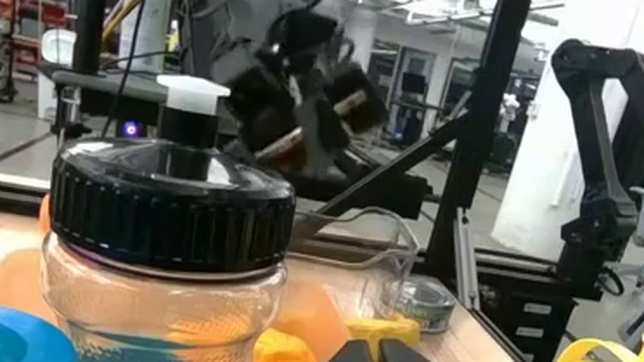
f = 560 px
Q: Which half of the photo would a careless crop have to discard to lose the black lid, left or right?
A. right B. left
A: B
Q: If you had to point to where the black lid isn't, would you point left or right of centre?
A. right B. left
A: A
